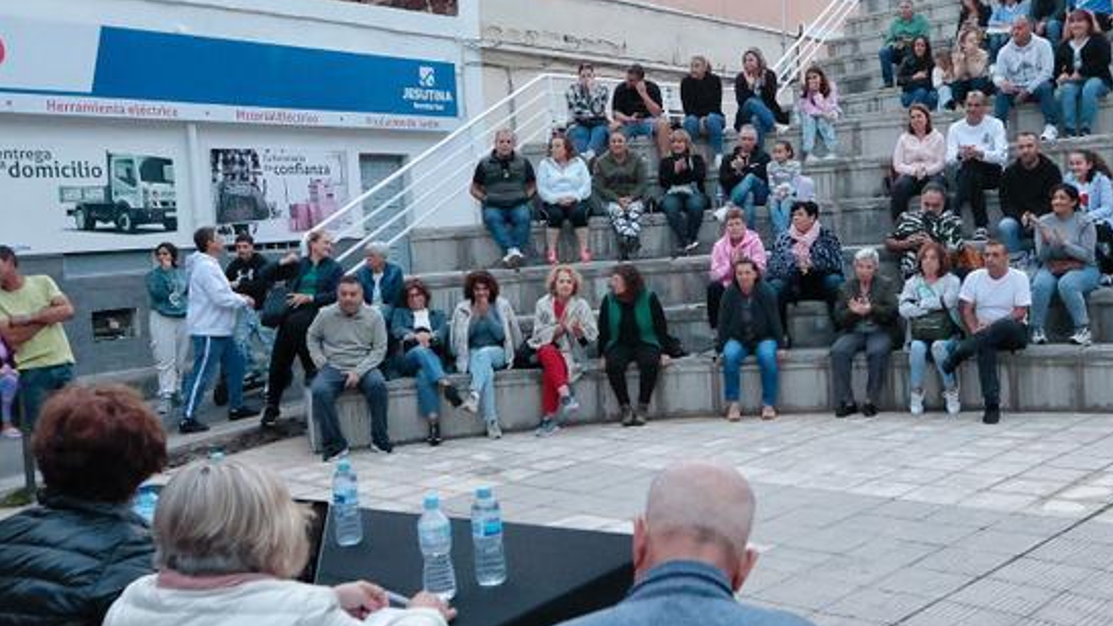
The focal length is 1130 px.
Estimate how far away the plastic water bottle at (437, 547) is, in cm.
308.4
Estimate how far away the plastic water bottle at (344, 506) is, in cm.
368.9
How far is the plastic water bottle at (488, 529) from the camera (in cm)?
311.3
